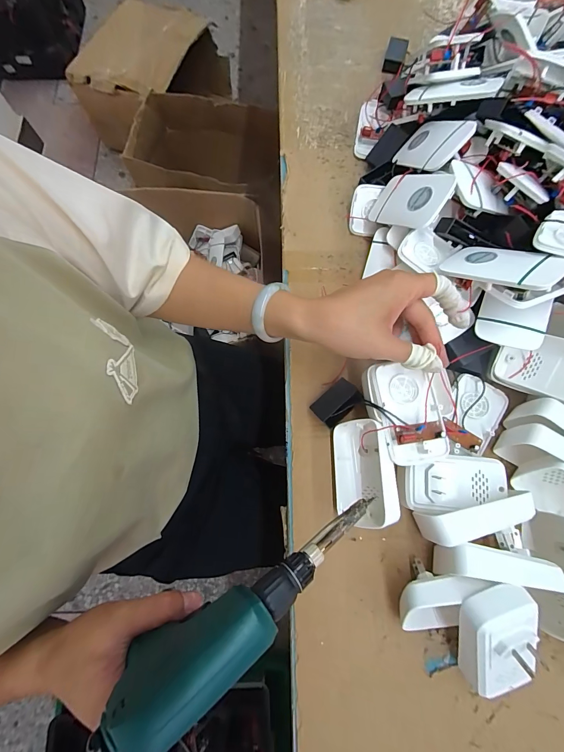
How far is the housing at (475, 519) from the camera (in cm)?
30.6
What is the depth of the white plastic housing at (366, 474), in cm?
32.0
